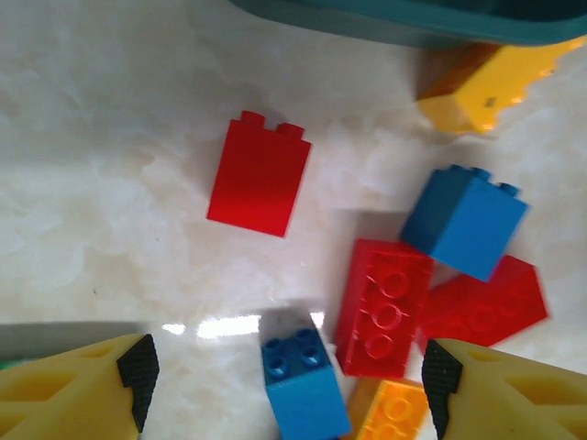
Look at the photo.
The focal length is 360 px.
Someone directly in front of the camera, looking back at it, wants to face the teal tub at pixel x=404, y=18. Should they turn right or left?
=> left
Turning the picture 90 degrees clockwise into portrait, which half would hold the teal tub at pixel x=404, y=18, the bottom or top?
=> bottom
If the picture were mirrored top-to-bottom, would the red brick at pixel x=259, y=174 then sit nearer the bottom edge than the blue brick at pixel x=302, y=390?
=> yes
